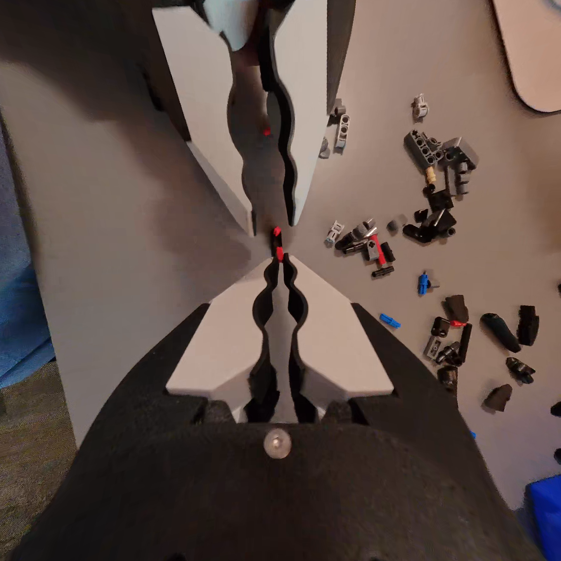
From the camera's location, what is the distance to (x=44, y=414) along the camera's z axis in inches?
41.67

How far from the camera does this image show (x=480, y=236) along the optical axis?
0.195 meters

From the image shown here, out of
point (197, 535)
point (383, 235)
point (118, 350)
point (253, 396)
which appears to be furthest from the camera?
point (383, 235)

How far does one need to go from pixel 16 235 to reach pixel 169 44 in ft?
0.520

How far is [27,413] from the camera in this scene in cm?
105.1

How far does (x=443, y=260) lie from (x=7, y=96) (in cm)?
33.8

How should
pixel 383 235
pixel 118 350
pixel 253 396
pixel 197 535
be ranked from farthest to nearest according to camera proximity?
pixel 383 235 → pixel 118 350 → pixel 253 396 → pixel 197 535

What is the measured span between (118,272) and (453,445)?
196 mm

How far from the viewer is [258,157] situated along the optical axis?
17.8 cm

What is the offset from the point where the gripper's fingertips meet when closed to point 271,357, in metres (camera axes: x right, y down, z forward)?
(-0.007, 0.073, 0.024)

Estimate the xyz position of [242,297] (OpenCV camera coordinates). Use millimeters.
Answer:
(-16, 7, 97)

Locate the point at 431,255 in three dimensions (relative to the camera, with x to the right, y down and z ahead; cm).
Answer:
(12.2, -2.0, 19.0)

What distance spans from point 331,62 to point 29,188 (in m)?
0.205

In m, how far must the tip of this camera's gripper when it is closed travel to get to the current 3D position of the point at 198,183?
0.086

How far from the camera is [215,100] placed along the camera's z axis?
103 mm

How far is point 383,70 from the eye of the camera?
189mm

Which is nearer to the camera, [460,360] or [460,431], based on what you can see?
[460,431]

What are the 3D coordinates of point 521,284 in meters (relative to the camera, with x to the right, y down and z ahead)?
(0.202, 0.004, 0.197)

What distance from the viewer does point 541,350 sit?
0.649ft

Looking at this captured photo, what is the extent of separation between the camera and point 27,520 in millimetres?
1045

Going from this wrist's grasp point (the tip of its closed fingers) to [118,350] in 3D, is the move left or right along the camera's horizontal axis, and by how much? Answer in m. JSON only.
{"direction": "left", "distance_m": 0.114}

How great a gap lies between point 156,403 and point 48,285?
165 mm

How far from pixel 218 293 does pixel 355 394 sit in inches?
5.12

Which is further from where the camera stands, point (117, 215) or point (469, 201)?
point (469, 201)

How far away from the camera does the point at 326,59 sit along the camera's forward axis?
4.20 inches

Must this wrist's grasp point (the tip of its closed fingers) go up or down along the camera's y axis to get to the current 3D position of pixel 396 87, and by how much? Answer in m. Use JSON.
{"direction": "up", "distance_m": 0.141}
